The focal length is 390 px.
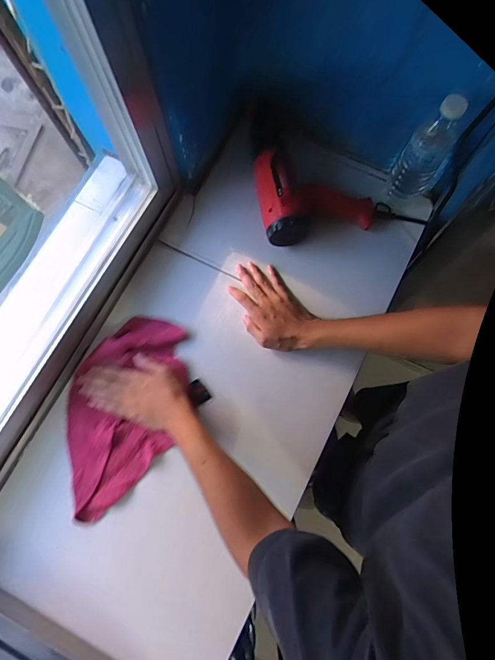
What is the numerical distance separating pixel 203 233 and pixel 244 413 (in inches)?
14.30

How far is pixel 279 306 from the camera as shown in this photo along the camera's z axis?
62.3cm

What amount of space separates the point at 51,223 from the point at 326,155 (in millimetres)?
1633

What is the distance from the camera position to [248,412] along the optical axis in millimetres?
625

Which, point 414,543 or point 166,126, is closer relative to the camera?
point 414,543

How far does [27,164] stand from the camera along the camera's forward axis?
1.916 meters

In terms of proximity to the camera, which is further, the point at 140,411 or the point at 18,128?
the point at 18,128

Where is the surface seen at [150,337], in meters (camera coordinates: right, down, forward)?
(-0.162, 0.012, 0.641)

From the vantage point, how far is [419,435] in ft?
1.308

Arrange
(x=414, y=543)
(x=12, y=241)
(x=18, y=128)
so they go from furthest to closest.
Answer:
(x=18, y=128)
(x=12, y=241)
(x=414, y=543)

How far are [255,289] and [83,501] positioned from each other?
0.420 meters

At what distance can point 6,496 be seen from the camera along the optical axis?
610 millimetres

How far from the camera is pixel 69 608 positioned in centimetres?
55.2

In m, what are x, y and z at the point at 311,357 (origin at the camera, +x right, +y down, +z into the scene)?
(0.103, 0.044, 0.619)

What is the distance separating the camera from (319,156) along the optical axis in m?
0.712

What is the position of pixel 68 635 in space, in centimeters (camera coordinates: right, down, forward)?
(-24.8, 42.5, 53.7)

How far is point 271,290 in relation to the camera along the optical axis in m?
0.640

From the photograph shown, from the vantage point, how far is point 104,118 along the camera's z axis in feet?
1.936

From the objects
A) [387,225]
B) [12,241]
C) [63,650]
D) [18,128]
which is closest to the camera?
[12,241]

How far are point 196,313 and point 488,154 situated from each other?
1.626ft

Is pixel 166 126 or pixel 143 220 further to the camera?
pixel 143 220

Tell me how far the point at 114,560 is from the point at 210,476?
242mm

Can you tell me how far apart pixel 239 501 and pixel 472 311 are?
13.39 inches
